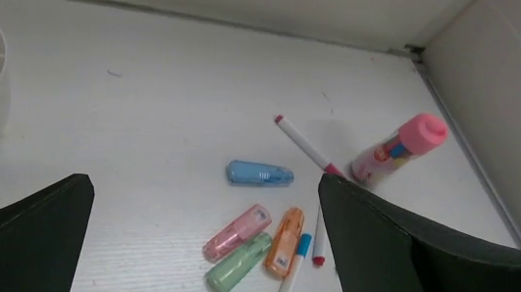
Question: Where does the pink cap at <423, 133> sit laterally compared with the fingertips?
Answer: right 9.3 inches

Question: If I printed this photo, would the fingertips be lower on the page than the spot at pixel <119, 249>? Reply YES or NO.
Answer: NO

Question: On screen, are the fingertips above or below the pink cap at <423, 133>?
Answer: below

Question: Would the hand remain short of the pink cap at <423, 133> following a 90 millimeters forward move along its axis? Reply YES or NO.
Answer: YES

